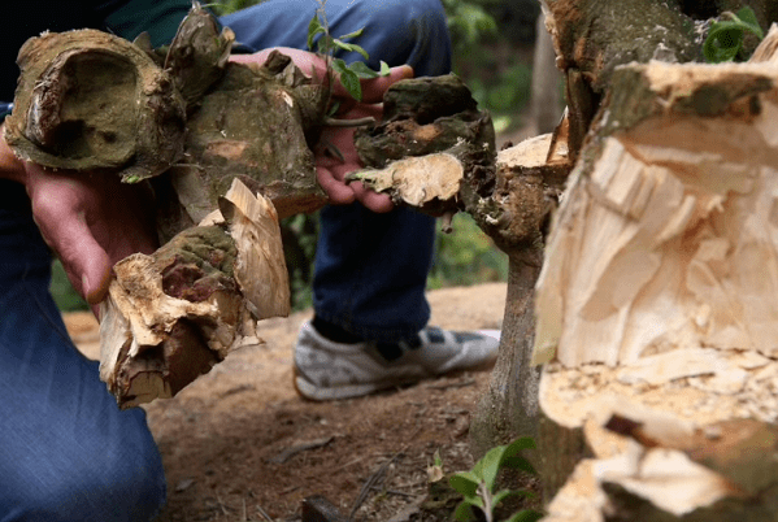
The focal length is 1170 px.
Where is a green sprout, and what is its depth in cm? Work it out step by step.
Pixel: (730, 35)
Endpoints: (705, 59), (753, 13)
Span in pixels = √((753 - 705)² + (59 - 13)²) = 66 px
Real span ≈ 5.4 cm
Distance from the camera = focal length × real span / span in pixels = 1170 × 5.4 / 66 = 95.7 cm
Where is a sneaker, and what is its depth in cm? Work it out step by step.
Pixel: (386, 361)
Endpoints: (295, 372), (498, 346)
Span in pixels = √((498 - 295)² + (372 - 346)²) = 205 px
Real span ≈ 25.9 cm
Distance from the camera = focal length × real span / span in pixels = 1170 × 25.9 / 205 = 147.8 cm
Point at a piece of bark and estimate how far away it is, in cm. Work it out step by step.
Pixel: (191, 300)
Endpoints: (108, 386), (277, 217)
Span in pixels = √((277 - 108)² + (386 - 217)²) = 239 px
Real span ≈ 19.8 cm
Distance from the camera = focal length × real span / span in pixels = 1170 × 19.8 / 239 = 96.9 cm
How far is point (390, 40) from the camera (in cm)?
128.3
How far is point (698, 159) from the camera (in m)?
0.82
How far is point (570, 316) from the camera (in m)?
0.84
